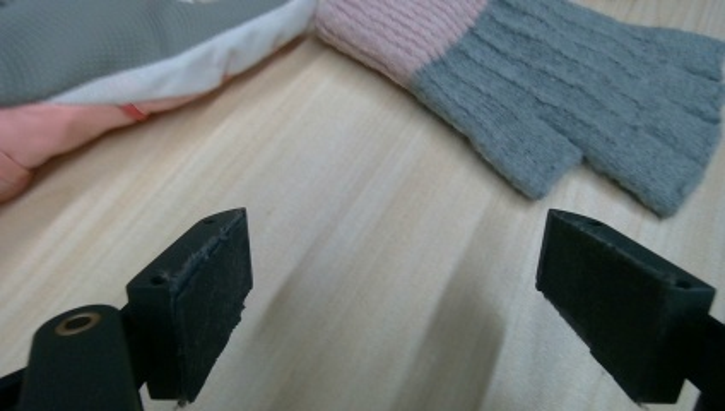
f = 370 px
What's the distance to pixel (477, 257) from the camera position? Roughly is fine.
About 5 inches.
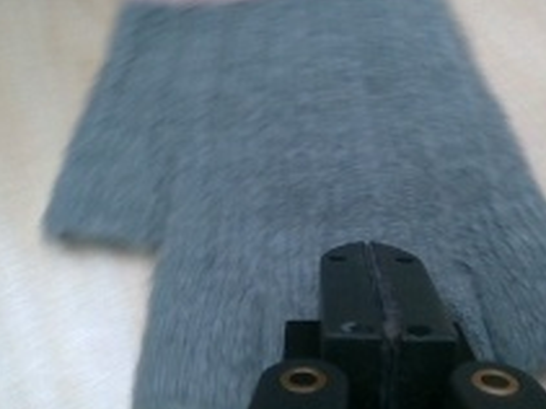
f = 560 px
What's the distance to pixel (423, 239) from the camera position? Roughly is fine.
About 4 inches.
